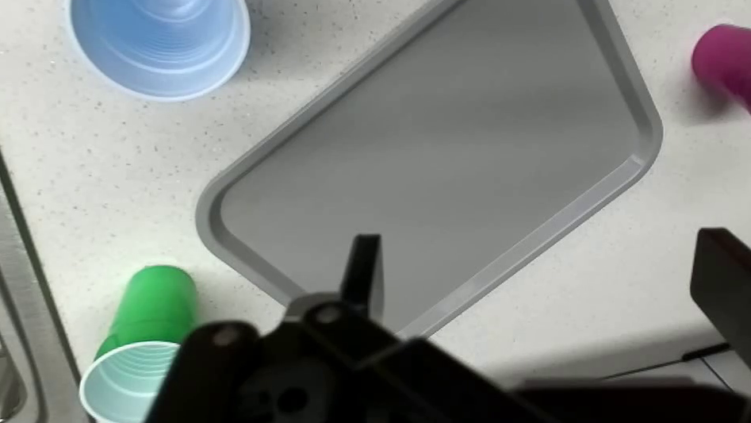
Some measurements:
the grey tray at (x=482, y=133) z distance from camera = 0.557 m
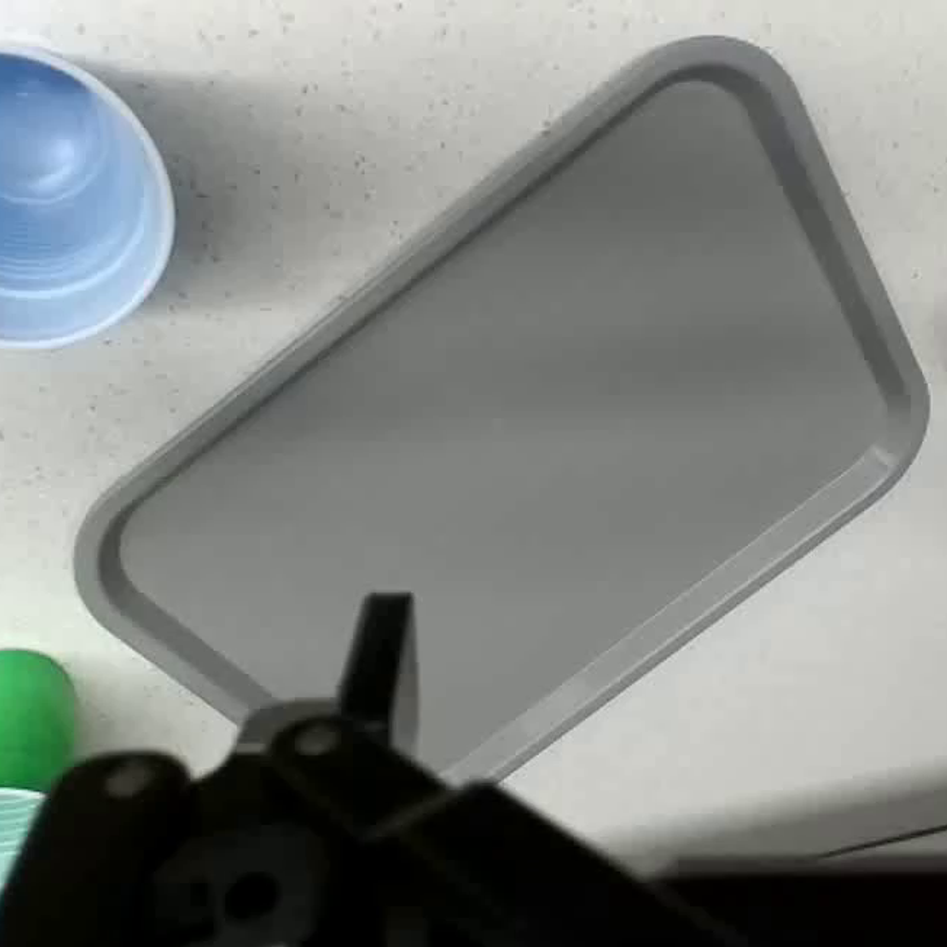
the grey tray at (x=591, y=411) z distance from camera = 0.557 m
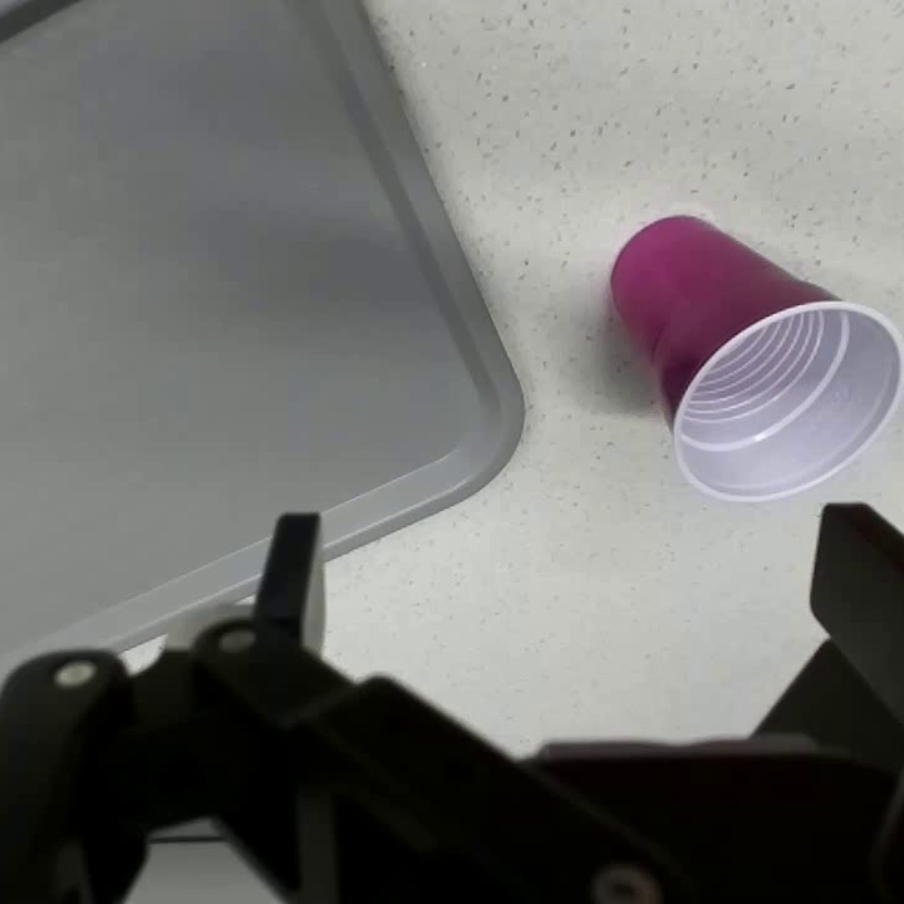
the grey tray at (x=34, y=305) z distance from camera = 0.393 m
